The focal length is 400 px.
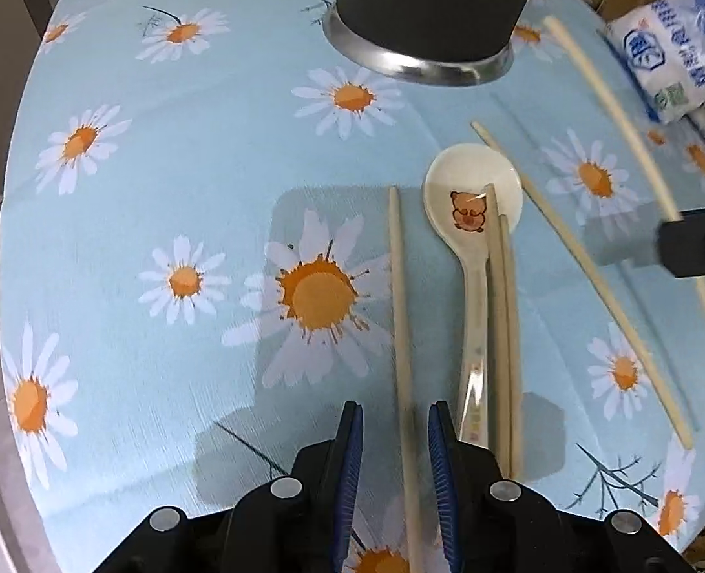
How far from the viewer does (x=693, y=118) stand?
212 mm

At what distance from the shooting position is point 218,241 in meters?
0.151

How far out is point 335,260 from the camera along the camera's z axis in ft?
0.495

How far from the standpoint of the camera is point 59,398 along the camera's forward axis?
4.90 inches

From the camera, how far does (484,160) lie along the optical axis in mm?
152

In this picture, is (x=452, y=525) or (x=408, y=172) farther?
(x=408, y=172)

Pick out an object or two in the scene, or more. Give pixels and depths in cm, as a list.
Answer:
- chopstick [399, 297]: 14.5 cm
- daisy tablecloth [150, 194]: 15.8 cm
- cream ceramic spoon [471, 220]: 15.6 cm

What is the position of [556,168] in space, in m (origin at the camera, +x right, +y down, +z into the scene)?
(0.101, -0.062, 0.177)

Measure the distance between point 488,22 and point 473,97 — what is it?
0.044m

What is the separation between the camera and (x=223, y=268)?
0.484 ft

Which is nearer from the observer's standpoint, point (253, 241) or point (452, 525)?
point (452, 525)

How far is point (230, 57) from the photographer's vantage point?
193mm

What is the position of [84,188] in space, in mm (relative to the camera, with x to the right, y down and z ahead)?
(-132, -50, 158)

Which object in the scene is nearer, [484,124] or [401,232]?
[401,232]

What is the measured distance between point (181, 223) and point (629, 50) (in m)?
0.329

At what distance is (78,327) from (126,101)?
128 millimetres

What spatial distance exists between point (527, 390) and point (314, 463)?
0.088 meters

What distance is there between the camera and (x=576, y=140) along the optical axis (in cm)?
18.7
